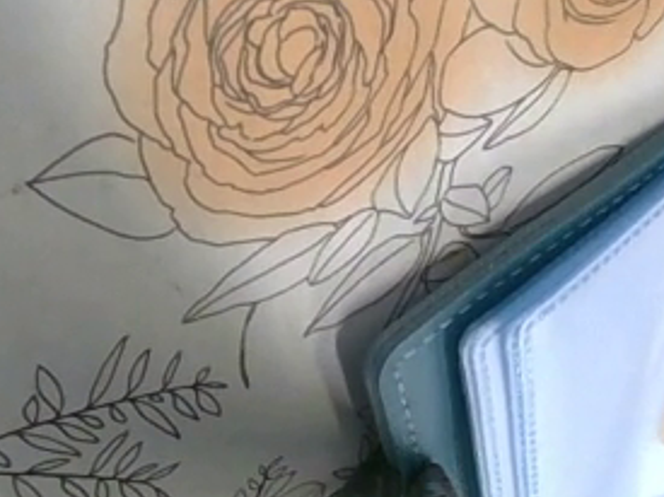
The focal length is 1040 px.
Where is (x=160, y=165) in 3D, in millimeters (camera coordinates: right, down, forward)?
(-16, -8, 101)

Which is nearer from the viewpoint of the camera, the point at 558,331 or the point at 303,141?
the point at 303,141

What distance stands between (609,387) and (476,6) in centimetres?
6.6

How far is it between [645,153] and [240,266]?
61 mm

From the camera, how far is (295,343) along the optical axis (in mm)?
124

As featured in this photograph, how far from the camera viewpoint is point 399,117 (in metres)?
0.115

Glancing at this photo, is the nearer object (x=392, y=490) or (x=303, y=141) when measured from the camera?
(x=303, y=141)

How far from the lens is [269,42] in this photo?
0.101m

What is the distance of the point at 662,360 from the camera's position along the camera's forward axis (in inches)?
6.24

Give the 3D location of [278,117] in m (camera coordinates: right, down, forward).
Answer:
(-0.005, -0.013, 0.106)

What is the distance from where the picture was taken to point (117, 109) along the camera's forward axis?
3.78 inches

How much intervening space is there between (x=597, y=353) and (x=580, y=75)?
0.135 feet

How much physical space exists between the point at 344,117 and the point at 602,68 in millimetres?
38

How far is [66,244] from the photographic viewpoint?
10.0cm

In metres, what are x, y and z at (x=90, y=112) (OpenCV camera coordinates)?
(-0.021, -0.012, 0.095)

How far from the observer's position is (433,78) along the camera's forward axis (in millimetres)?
115

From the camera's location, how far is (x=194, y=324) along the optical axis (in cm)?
11.4

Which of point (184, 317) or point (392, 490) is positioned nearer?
point (184, 317)

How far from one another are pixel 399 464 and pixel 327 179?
0.150 ft

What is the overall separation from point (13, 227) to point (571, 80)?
68mm

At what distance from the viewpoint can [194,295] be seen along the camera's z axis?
112 mm
